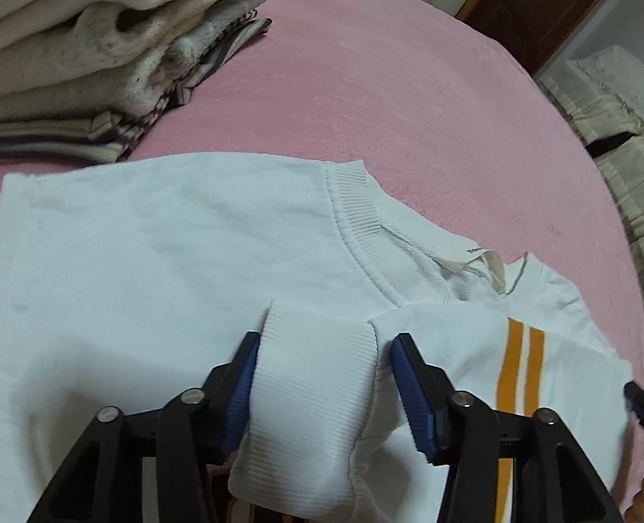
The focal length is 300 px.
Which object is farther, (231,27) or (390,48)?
(390,48)

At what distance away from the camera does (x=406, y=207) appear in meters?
0.17

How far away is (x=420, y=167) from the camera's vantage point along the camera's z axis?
8.18 inches

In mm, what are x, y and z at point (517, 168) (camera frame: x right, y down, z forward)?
(222, -106, 276)

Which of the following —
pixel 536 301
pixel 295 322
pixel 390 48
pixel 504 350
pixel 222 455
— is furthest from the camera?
pixel 390 48

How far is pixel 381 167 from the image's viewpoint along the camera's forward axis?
192 millimetres

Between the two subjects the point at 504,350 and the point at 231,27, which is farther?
the point at 231,27

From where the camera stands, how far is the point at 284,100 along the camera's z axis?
19.8cm

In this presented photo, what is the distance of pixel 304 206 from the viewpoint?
0.14m

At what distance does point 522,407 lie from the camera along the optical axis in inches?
5.41

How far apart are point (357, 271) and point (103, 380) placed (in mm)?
120

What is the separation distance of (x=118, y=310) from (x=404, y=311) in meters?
0.12

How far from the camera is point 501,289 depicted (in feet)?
0.54

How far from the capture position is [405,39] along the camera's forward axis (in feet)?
1.23

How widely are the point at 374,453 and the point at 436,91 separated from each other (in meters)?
0.35

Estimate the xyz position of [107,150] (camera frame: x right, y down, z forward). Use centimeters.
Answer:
(-11.3, -5.8, 12.0)

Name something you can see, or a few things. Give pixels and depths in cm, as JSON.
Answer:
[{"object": "pink bed", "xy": [423, 95], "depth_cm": 27.4}, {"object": "sweatshirt", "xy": [141, 246], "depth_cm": 11.3}]

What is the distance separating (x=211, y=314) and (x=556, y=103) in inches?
73.61
